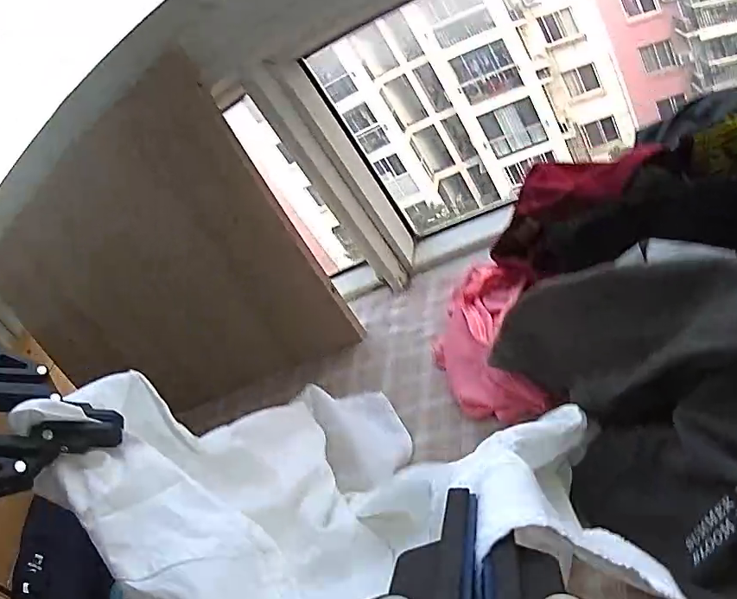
what is distance between pixel 552,301 and pixel 591,368
Answer in millimetres. Roughly is fine. Answer: about 50 mm
what is distance between pixel 98,439 and pixel 214,115
Answer in millimetres. Roughly is fine. Answer: about 363 mm
what is distance between pixel 75,147 and pixel 575,309
Answer in millimetres. Roughly is fine. Answer: about 594 mm
From this vantage point, how far off is pixel 98,439? Answer in millimetres. Roughly is fine. Answer: about 280 mm
What's the z-distance of pixel 48,294 from the camera? Answer in millimetres. Roughly is fine. Answer: about 715 mm
Which one is less deep in the scene, pixel 575,309 or pixel 75,147? Answer: pixel 575,309
